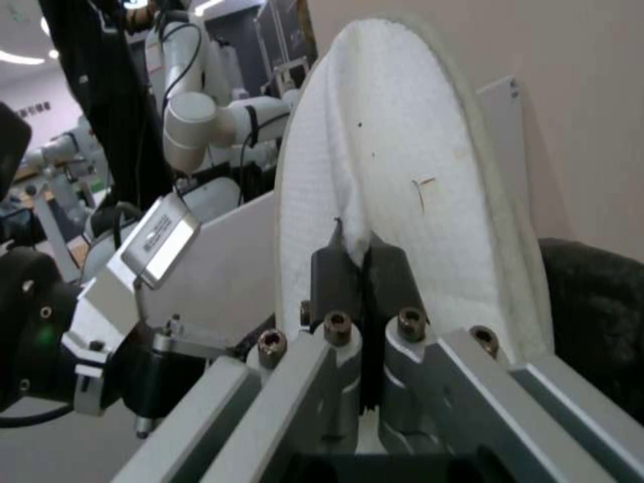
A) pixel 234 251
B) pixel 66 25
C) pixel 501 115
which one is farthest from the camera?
pixel 66 25

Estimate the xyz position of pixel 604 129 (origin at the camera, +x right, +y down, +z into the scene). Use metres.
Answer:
(0.606, -0.182, 0.695)

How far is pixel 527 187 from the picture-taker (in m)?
0.88

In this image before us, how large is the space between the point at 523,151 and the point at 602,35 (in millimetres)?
249

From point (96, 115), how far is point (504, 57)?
175.6 centimetres

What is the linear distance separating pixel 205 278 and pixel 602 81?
852 millimetres

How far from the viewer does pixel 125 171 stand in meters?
1.66

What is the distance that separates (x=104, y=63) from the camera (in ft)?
5.18

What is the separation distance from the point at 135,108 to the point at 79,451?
4.727 feet

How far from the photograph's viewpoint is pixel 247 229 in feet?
1.97

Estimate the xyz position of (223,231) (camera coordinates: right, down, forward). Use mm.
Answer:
(-177, -15, 582)

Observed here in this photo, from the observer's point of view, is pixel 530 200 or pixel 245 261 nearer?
pixel 245 261

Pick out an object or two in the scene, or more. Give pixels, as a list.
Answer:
- slipper (403, 154)

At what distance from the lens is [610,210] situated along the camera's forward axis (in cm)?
73.0

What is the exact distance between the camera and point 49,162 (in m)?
2.19

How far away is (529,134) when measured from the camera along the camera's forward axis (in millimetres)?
848

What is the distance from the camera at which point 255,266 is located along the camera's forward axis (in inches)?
24.21

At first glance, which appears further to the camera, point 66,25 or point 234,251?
point 66,25
